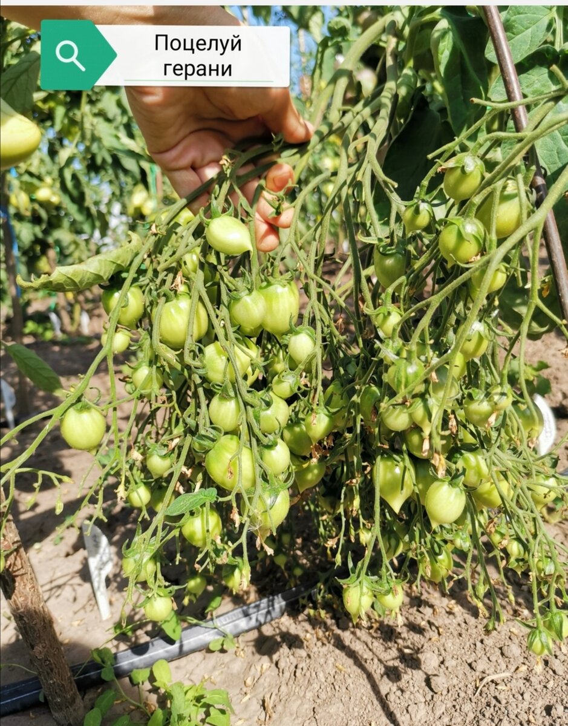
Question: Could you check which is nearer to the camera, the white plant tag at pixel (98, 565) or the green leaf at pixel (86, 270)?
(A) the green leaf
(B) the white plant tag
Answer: A

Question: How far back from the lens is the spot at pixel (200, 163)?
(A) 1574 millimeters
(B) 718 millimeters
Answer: B

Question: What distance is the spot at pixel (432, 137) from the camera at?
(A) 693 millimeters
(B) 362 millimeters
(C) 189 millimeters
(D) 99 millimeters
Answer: A

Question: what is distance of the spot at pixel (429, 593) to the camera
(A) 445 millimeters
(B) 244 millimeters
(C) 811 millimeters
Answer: C

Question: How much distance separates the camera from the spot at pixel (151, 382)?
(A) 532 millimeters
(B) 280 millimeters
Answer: A

